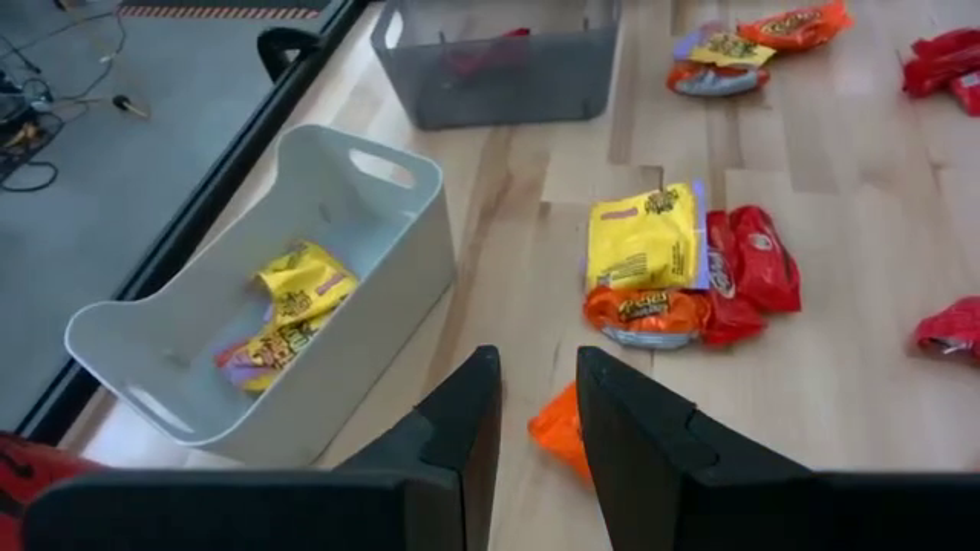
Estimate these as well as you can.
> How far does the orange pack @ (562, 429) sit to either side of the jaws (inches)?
right by 1
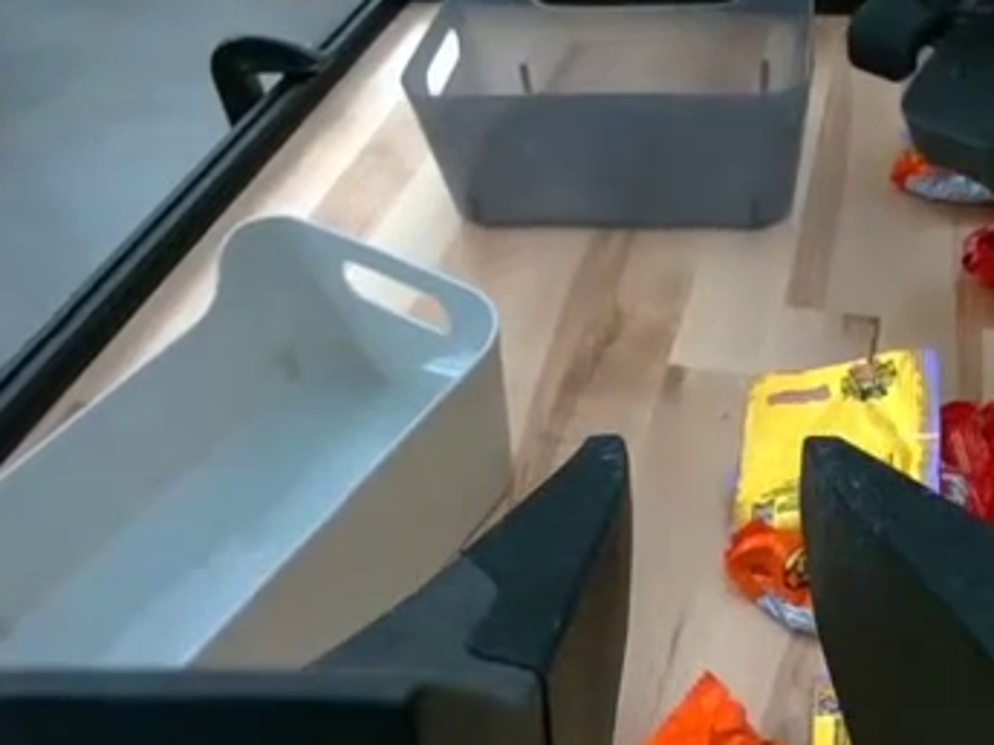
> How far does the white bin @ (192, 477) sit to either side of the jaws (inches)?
left by 8
